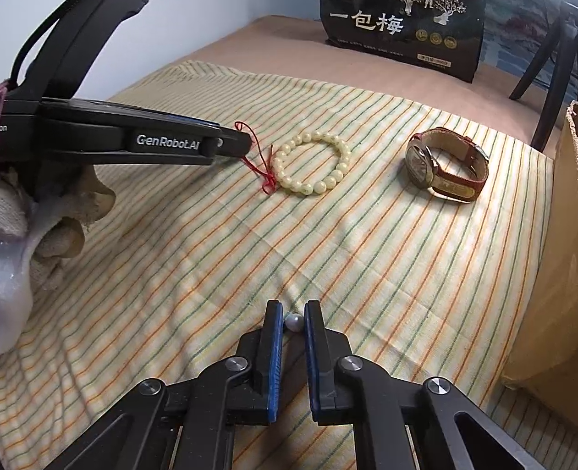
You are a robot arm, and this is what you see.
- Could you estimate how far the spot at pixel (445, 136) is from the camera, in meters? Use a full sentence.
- From where the picture was taken, the spot at pixel (445, 136) is about 0.169 meters away.
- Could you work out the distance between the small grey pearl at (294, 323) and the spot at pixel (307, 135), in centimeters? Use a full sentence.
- The distance of the small grey pearl at (294, 323) from the spot at pixel (307, 135) is about 13.9 centimeters.
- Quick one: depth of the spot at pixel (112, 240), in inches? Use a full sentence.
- The spot at pixel (112, 240) has a depth from the camera of 6.5 inches.
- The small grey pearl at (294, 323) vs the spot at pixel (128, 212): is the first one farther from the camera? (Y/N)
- N
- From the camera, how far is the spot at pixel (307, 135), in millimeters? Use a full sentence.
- Relative to the camera, the spot at pixel (307, 135) sits at a depth of 201 millimeters.
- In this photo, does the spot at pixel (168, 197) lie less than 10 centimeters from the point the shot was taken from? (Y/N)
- N
